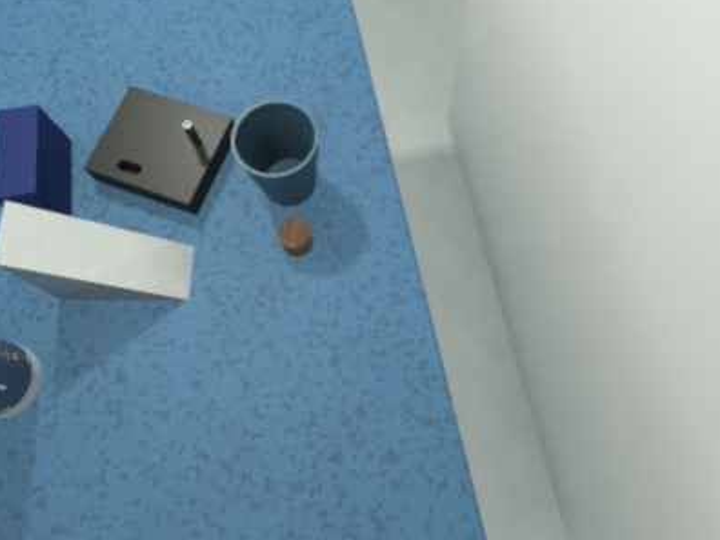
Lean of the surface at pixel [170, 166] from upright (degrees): 90
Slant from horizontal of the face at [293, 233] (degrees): 0
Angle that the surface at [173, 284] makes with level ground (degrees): 42
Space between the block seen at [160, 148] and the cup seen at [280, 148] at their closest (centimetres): 3.8
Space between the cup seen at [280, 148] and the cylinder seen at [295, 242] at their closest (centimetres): 1.8
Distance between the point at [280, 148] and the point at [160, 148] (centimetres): 10.6
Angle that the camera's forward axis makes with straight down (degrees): 18
